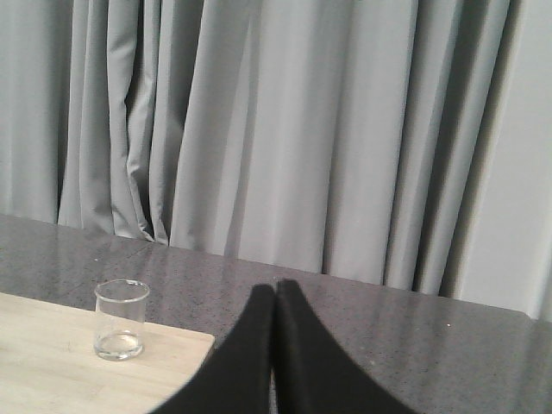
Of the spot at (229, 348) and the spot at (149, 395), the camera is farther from the spot at (149, 395).
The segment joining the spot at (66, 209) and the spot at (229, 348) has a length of 85.2cm.
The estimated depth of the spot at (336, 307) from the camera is 63.6cm.
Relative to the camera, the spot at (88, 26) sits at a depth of 74.8cm.
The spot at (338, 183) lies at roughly 77.0cm from the camera.
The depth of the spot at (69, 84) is 83.2cm.
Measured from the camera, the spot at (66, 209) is 83.0cm away.
